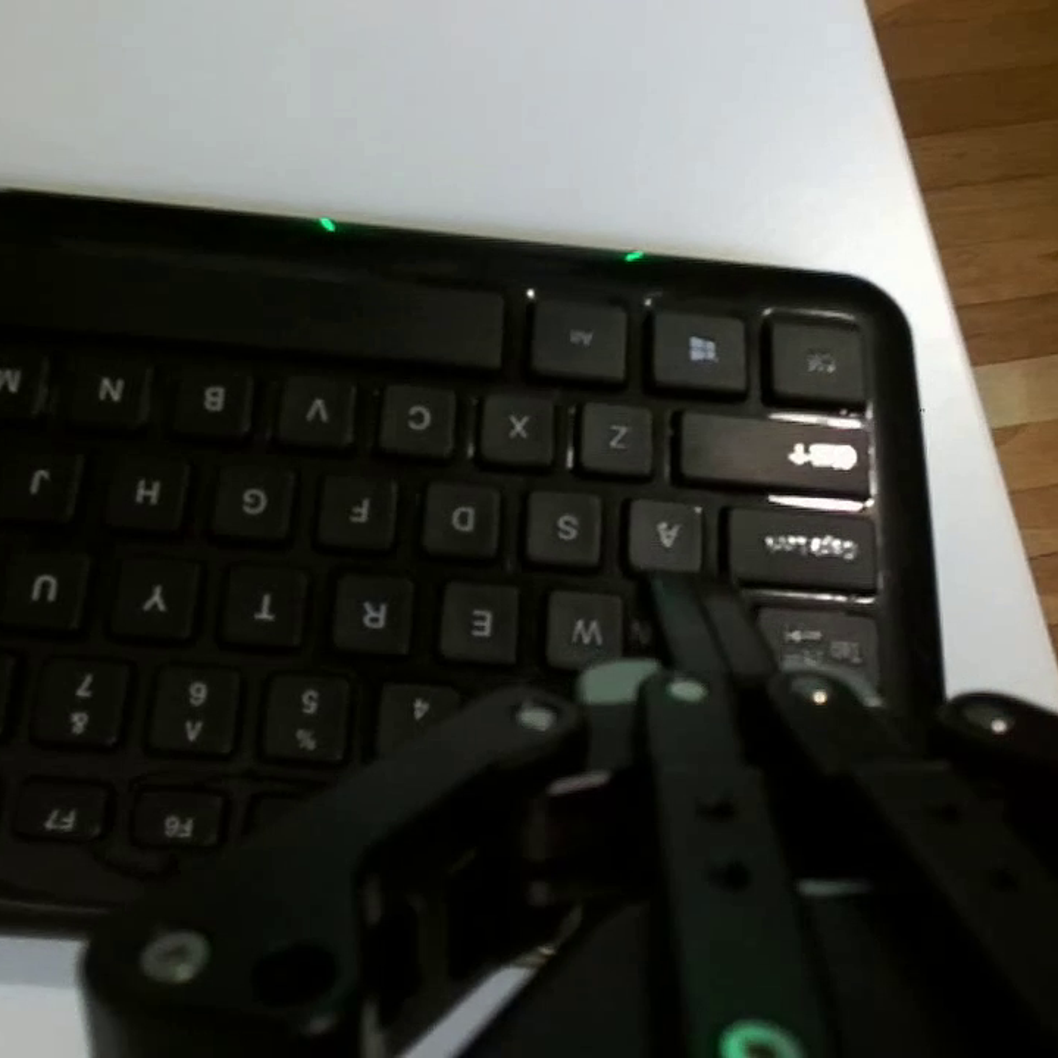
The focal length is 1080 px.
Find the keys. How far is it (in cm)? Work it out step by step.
Pixel: (268, 607)
Opposite edges: (260, 648), (268, 567)
Apparent span = √((268 - 260)² + (648 - 567)²) = 81 px
True span ≈ 1.4 cm
Distance = focal length · true span / apparent span = 1080 · 1.4 / 81 = 18.7 cm
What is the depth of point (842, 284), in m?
0.223
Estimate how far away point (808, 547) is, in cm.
20.1
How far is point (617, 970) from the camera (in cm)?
8.6
